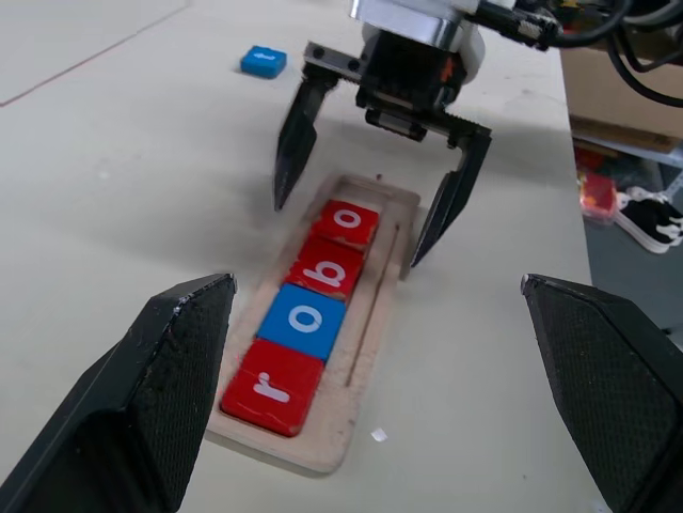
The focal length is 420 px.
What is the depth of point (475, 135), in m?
0.207
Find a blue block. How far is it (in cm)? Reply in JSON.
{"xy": [302, 321], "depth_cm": 18.1}
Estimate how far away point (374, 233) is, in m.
0.231
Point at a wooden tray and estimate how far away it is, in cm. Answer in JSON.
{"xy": [316, 449], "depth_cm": 15.1}
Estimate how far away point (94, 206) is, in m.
0.217
